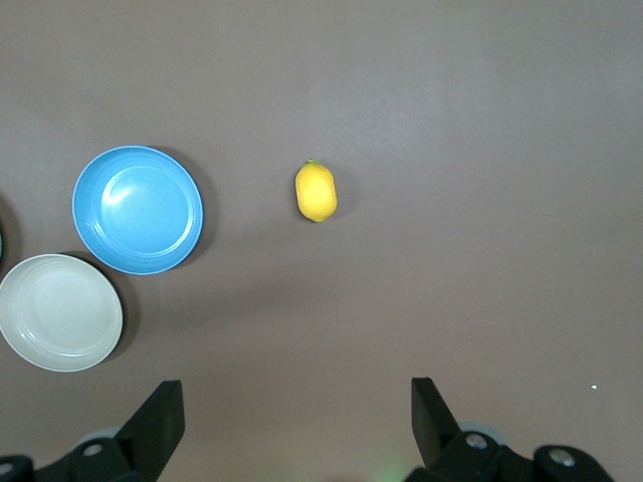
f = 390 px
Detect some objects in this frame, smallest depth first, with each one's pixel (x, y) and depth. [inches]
yellow lemon: [314, 184], 21.9 in
blue plate: [137, 209], 24.0 in
white plate: [58, 312], 25.0 in

